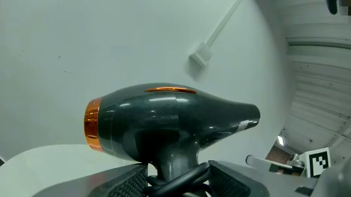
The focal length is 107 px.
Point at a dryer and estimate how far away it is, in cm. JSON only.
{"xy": [164, 120], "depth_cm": 9.9}
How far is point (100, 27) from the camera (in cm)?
29.6
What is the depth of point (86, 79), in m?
0.338
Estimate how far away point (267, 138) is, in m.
1.226
